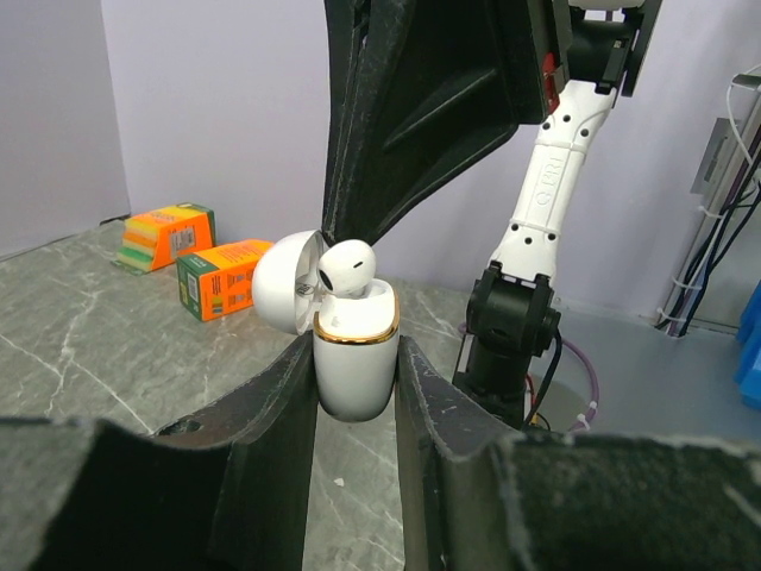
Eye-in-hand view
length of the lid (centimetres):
3.0
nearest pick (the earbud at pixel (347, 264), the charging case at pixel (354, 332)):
charging case
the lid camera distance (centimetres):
12.9
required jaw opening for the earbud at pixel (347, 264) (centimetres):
1.7
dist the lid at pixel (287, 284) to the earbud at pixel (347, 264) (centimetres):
1.8
